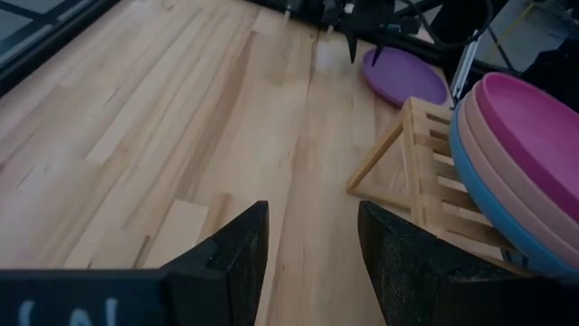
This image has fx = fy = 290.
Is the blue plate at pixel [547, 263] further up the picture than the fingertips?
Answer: No.
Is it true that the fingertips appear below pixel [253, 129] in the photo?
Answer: Yes.
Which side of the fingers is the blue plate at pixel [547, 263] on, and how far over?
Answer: 6.0 in right or so.
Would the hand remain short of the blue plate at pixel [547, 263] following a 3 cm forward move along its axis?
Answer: Yes.
